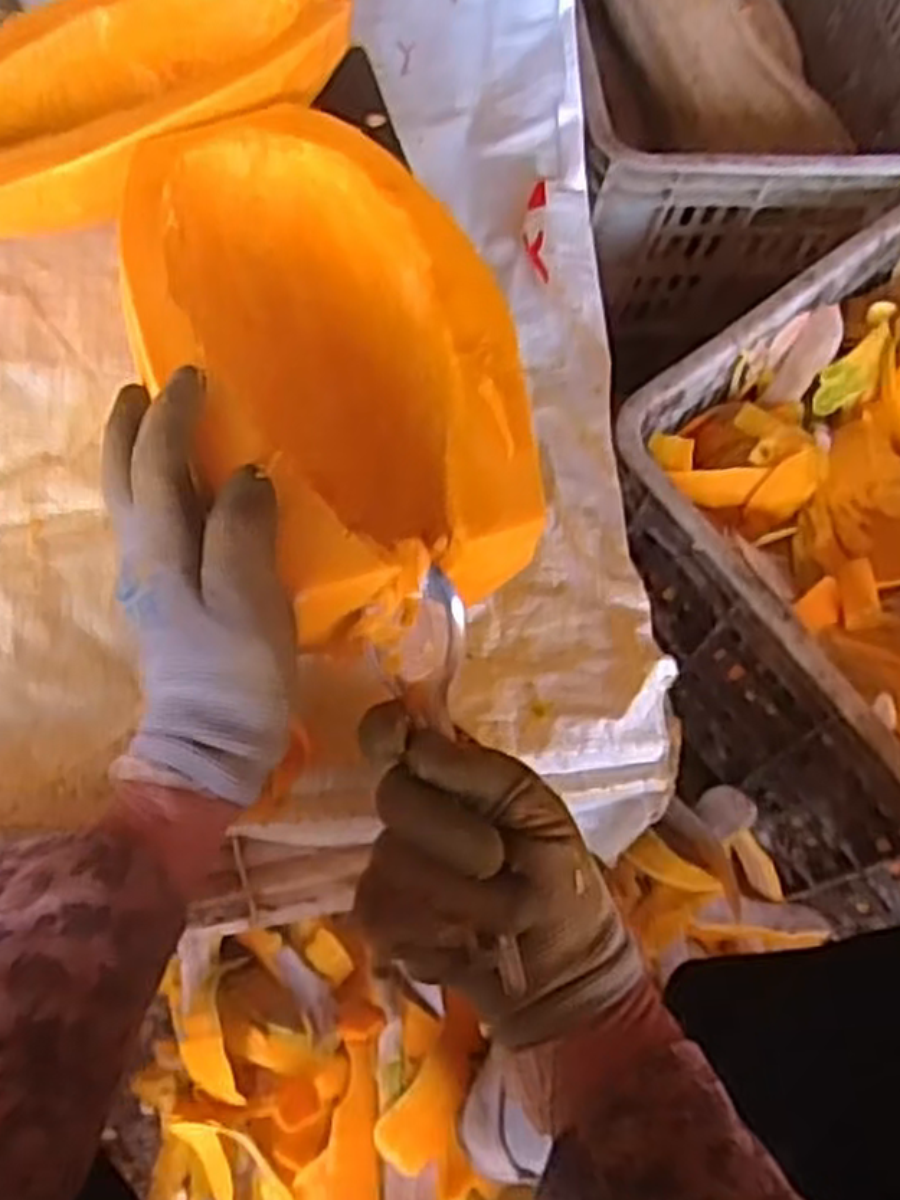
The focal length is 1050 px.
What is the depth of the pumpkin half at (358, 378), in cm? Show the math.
Edges: (191, 129), (474, 603)
Physical size: about 25.3 cm
Size in the image = sqrt((474 - 191)^2 + (603 - 129)^2) = 552 px
Distance = focal length * physical size / size in the image = 1050 * 25.3 / 552 = 48.1 cm
